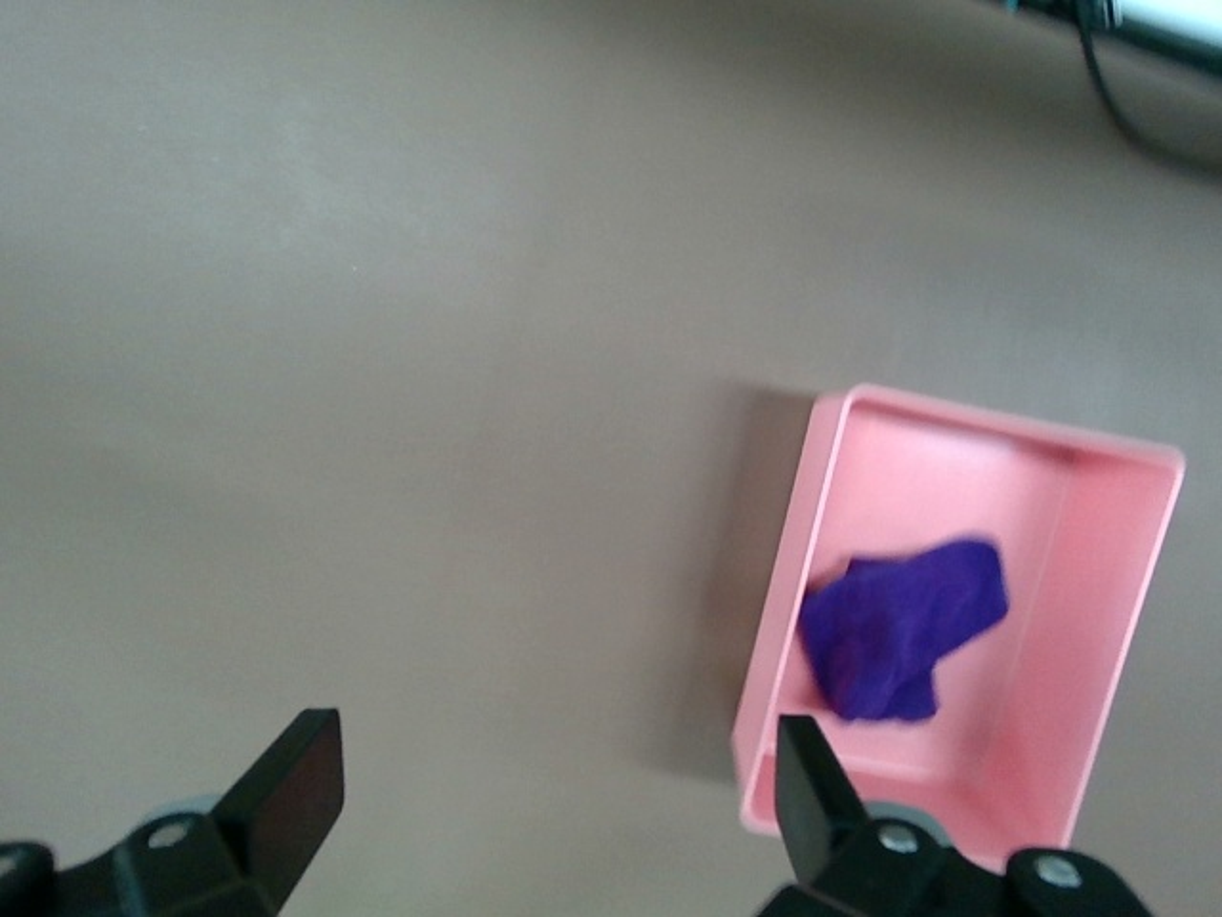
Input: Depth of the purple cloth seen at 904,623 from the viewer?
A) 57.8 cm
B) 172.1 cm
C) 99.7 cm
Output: A
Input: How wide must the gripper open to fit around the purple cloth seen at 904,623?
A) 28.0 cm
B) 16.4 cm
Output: B
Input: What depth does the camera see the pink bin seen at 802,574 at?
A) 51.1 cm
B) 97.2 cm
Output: A
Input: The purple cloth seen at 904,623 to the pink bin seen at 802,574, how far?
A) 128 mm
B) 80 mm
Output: A
